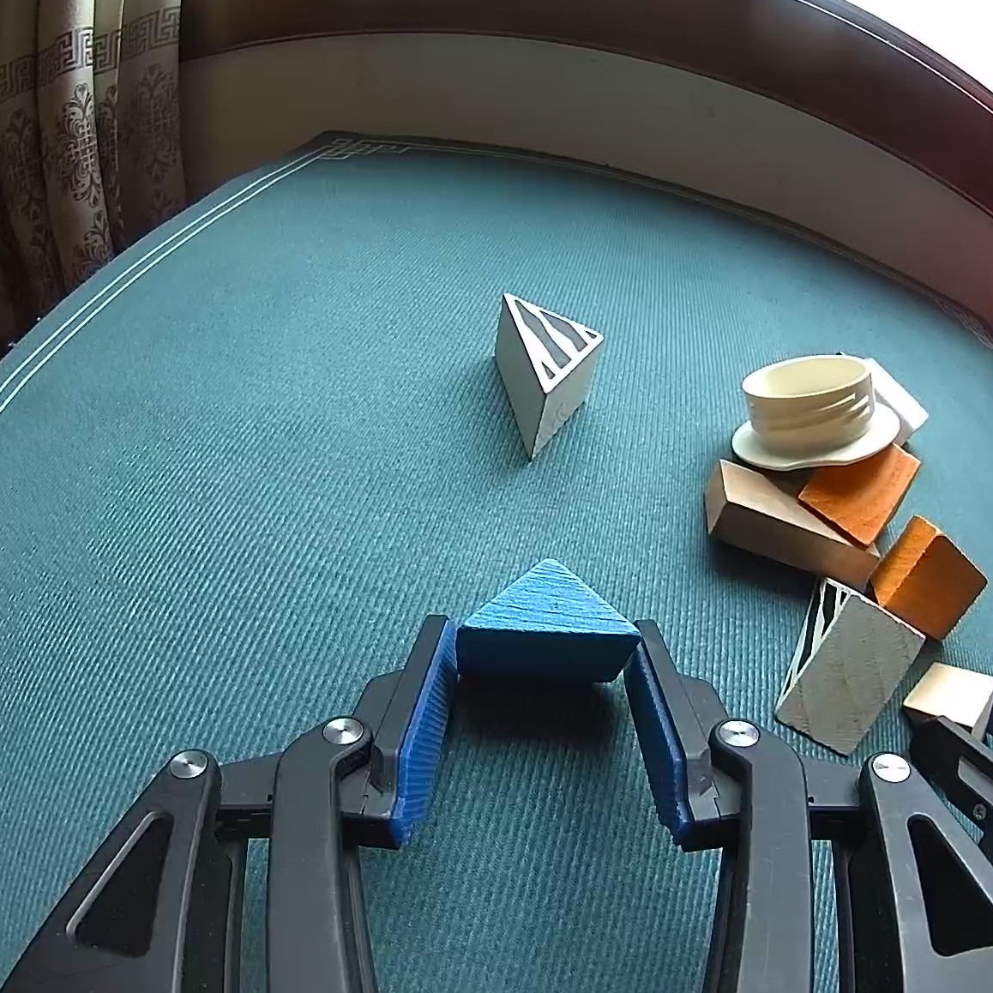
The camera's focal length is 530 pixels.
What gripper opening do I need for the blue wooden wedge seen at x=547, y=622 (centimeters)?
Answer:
3
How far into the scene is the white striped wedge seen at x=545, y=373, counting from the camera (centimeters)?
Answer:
15
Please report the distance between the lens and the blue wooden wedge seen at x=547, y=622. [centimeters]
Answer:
10
